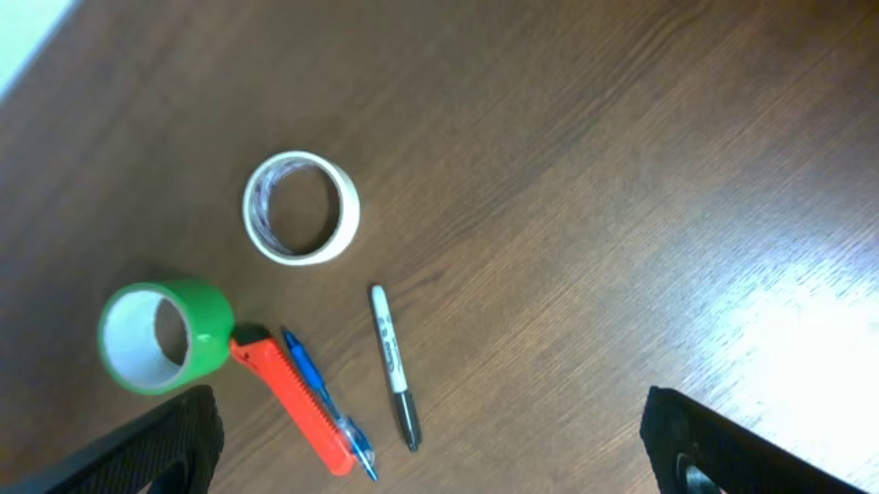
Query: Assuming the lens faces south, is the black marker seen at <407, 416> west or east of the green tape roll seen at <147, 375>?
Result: west
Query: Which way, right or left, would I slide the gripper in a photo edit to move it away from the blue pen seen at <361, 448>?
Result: right
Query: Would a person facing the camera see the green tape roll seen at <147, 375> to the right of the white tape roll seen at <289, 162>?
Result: yes
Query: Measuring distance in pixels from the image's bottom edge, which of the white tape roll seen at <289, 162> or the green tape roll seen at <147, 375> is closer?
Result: the green tape roll
